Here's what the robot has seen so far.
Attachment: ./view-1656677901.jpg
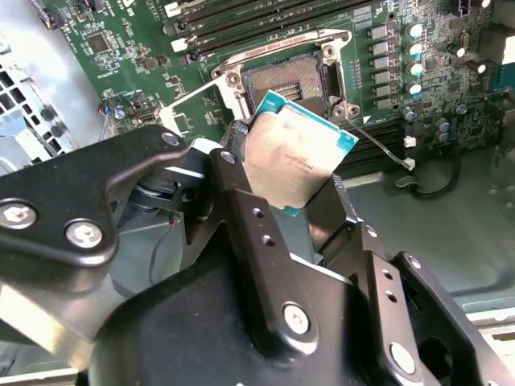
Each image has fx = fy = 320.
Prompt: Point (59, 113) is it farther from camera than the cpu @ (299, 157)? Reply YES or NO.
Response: YES

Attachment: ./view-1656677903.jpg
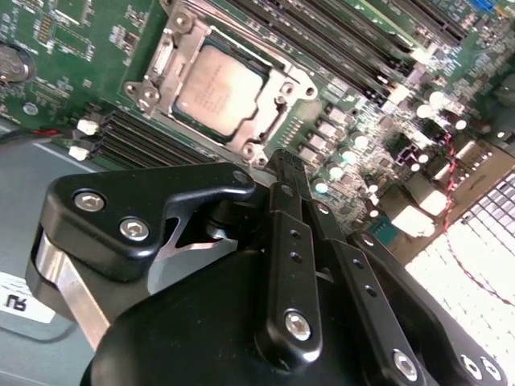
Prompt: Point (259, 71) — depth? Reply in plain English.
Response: It's 18.4 centimeters away.

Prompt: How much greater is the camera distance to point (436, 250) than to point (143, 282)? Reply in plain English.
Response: That's about 12.8 centimeters.

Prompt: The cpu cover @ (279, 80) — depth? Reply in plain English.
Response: Somewhere near 18.5 centimeters.

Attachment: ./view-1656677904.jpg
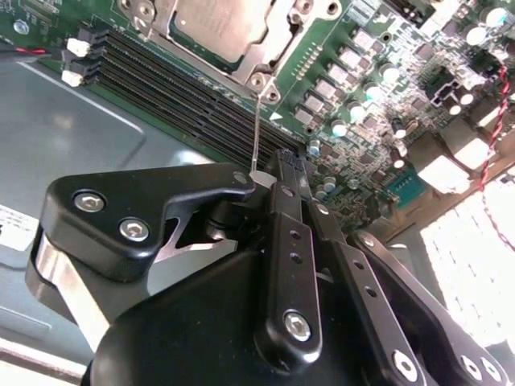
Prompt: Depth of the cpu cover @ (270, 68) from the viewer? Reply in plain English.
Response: Its depth is about 17.9 centimeters.

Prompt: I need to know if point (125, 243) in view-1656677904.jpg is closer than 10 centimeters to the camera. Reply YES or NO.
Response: YES

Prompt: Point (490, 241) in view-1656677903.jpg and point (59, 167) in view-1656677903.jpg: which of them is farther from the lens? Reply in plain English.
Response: Point (59, 167) in view-1656677903.jpg.

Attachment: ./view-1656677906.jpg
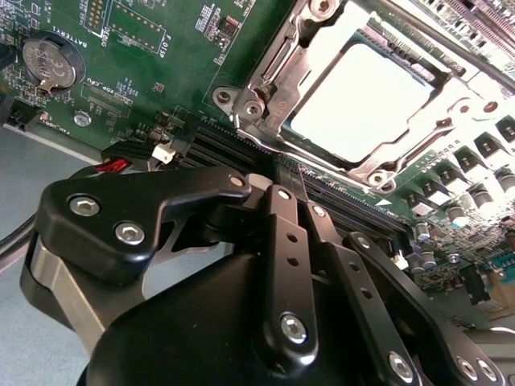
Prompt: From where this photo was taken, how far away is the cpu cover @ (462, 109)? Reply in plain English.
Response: That's 12.4 centimeters.

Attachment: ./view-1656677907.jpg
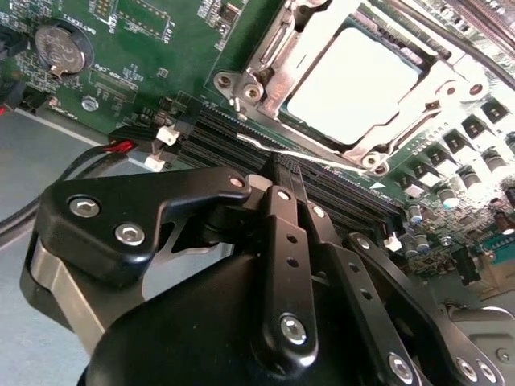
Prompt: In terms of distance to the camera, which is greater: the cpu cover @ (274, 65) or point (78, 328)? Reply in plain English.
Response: The cpu cover @ (274, 65).

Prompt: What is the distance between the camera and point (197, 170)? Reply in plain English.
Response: Depth: 11.0 centimeters.

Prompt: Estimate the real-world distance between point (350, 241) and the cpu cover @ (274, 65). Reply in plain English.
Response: Around 7.6 centimeters.

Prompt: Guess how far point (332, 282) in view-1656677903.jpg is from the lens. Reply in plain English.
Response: About 9.1 centimeters from the camera.

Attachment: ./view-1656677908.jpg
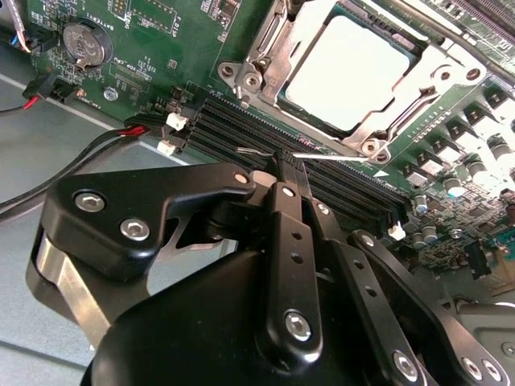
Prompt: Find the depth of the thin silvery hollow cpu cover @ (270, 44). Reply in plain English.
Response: The camera is 13.5 centimeters from the thin silvery hollow cpu cover @ (270, 44).

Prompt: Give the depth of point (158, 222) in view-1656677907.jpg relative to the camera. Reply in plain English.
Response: About 8.1 centimeters from the camera.

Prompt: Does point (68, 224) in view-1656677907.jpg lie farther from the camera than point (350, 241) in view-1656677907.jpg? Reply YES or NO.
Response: NO

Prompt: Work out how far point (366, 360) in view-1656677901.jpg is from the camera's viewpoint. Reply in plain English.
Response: Around 7.0 centimeters.

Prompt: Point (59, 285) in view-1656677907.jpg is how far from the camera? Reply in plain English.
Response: About 7.1 centimeters.

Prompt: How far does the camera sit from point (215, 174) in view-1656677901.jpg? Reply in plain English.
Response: It's 10.3 centimeters away.

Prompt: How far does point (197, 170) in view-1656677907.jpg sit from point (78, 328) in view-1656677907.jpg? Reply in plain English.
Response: Around 5.9 centimeters, point to point.

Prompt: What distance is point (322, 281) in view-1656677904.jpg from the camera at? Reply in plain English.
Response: 9.0 centimeters or so.

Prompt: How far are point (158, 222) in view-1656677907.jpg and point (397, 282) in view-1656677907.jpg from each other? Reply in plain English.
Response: approx 7.7 centimeters

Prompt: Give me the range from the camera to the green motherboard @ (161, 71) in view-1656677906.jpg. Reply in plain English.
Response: Approximately 13.0 centimeters.

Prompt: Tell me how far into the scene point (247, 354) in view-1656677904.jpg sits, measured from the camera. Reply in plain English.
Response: Maybe 6.1 centimeters.

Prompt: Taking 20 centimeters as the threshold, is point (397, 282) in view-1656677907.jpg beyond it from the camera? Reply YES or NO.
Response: NO

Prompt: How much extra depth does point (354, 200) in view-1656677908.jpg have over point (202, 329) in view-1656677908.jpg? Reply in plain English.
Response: Something like 13.7 centimeters.

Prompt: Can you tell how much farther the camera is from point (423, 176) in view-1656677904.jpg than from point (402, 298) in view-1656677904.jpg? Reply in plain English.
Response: My estimate is 8.1 centimeters.

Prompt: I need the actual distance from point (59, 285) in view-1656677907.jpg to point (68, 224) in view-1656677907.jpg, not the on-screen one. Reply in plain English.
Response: I get 1.5 centimeters.

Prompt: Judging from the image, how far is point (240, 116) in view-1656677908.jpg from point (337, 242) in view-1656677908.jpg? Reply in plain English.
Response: ~9.4 centimeters

